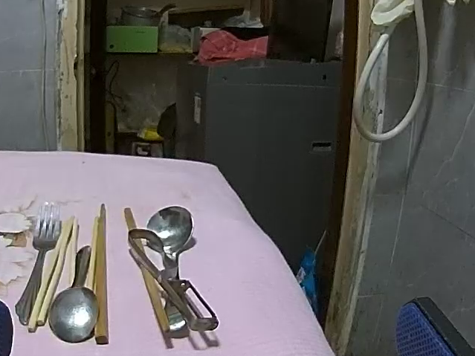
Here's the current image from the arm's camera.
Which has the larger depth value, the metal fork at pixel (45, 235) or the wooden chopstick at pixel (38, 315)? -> the metal fork
